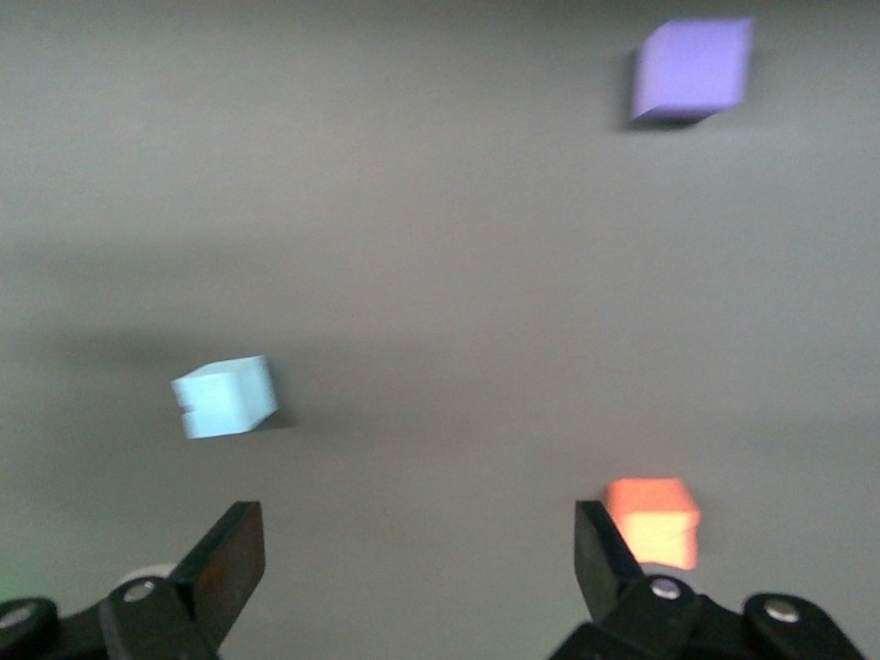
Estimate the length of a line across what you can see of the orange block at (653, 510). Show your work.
Actual span ≈ 8.0 cm
Endpoints: (653, 479), (653, 563)
Span in the image = 563 − 479 = 84 px
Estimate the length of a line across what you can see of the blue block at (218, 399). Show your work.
Actual span ≈ 8.8 cm
Endpoints: (183, 408), (271, 386)
Span in the image = √((271 − 183)² + (408 − 386)²) = 91 px
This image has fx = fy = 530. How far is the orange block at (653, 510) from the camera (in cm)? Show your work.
Distance from the camera = focal length × actual span / span in the image = 530 × 8.0 / 84 = 50.5 cm
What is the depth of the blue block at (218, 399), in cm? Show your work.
Distance from the camera = focal length × actual span / span in the image = 530 × 8.8 / 91 = 51.3 cm
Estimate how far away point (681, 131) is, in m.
0.472
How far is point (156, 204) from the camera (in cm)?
53.7
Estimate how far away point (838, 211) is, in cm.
47.4
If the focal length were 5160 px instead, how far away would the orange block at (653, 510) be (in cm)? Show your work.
Distance from the camera = focal length × actual span / span in the image = 5160 × 8.0 / 84 = 491.4 cm
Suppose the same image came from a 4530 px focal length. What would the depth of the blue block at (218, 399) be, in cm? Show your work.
Distance from the camera = focal length × actual span / span in the image = 4530 × 8.8 / 91 = 438.1 cm
